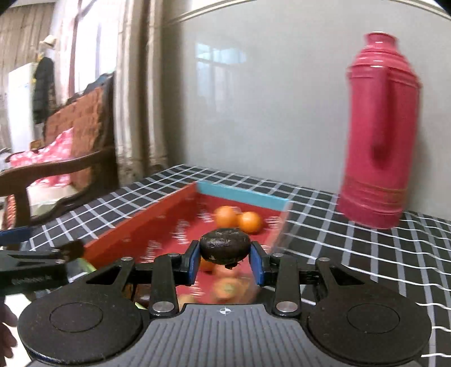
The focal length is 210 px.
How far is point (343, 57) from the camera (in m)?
0.351
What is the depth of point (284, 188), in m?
0.486
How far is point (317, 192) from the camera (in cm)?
46.1
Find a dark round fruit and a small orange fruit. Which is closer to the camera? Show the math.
Dark round fruit: pixel (223, 246), depth ≈ 11.8 cm
Small orange fruit: pixel (249, 221), depth ≈ 30.5 cm
Compare the depths: 11.8 < 30.5
Closer: dark round fruit
